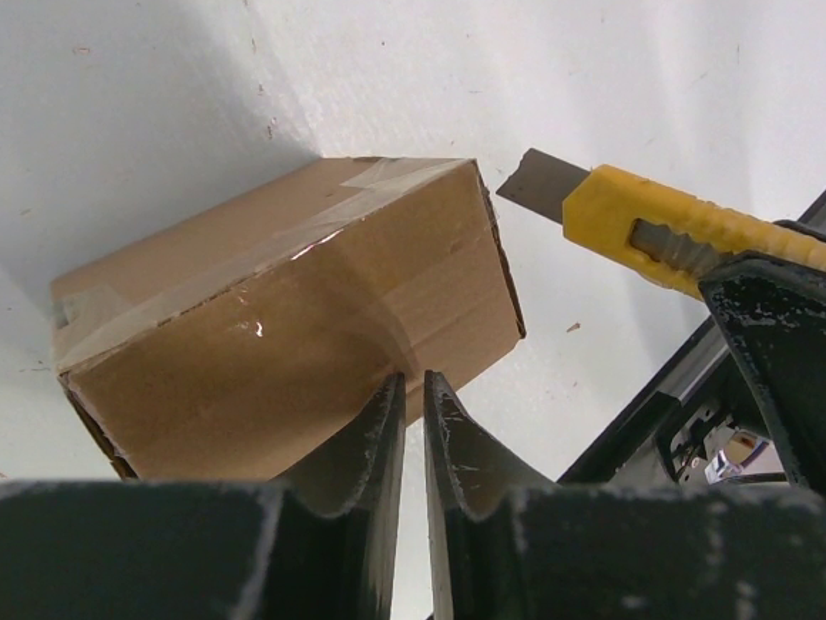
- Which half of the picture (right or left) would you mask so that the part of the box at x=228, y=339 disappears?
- Left.
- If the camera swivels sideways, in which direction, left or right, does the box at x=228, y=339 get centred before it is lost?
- Left.
